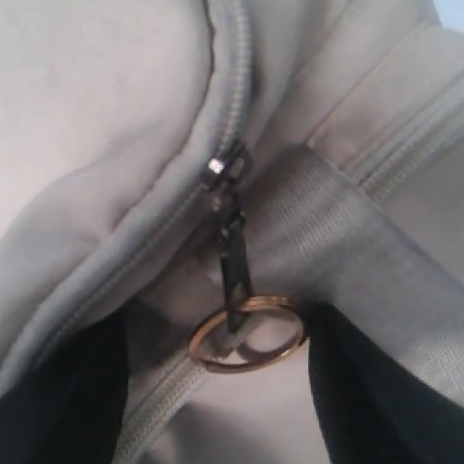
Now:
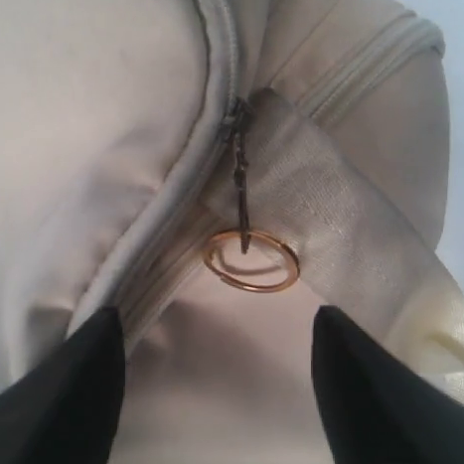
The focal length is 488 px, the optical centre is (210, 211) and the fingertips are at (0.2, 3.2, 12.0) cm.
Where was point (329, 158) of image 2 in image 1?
[383, 239]
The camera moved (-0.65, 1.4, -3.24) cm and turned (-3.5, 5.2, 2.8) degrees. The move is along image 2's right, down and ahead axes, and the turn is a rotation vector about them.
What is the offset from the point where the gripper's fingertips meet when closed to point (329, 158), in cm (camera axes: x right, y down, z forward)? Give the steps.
In image 1: (383, 239)
Lens distortion: small
With the camera's turn undone = (383, 239) rotated by (3.5, -5.2, -2.8) degrees = (335, 202)
Shift in y = 202 - 158 = 44 px
Pixels from centre = 202 - 211 = -9 px
Depth = (focal length * move down - pixels from centre * move ahead) / shift = (488 * 1.4 - (-9) * (-3.24)) / 44 = (683.2 - 29.16) / 44 = 654.04 / 44 = 14.9 cm
Right of the camera = (x - centre x) * depth / focal length = (329 - 210) * 14.9 / 488 = 3.6 cm
Down from the camera = (y - centre y) * depth / focal length = (158 - 211) * 14.9 / 488 = -1.6 cm
From the fingertips = (right, down, depth) - fingertips = (3.6, -1.6, 14.9) - (0.2, 3.2, 12.0) = (3.4, -4.8, 2.9) cm
Between the fingers? no
